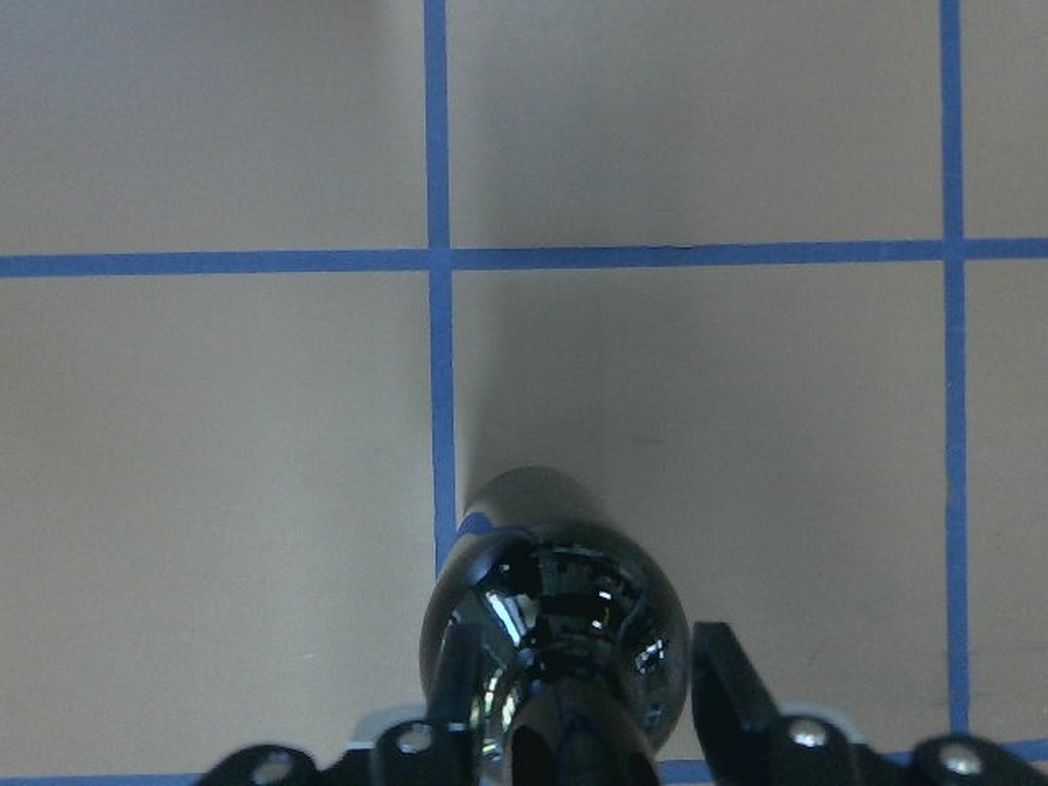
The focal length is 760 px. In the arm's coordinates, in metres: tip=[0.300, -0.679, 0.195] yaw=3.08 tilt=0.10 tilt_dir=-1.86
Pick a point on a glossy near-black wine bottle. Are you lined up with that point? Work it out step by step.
Glossy near-black wine bottle: at (547, 616)
Going straight down, the gripper lands at: (587, 667)
Error right in the image ~ -0.007 m
Error up in the image ~ 0.006 m
Image right, in the arm's axes = (cos(yaw), sin(yaw)) = (cos(3.08), sin(3.08)) = (-0.998, 0.062)
Image up, in the arm's axes = (-sin(yaw), cos(yaw)) = (-0.062, -0.998)
Move = error right * image right + error up * image up = -0.007 * (-0.998, 0.062) + 0.006 * (-0.062, -0.998) = (0.007, -0.006) m
New position = tip + move = (0.300, -0.679) + (0.007, -0.006) = (0.307, -0.685) m
Distance to move = sqrt(0.007**2 + (-0.006)**2) = 0.009 m
Lined up (within 0.02 m)? 0.009 < 0.02, so yes
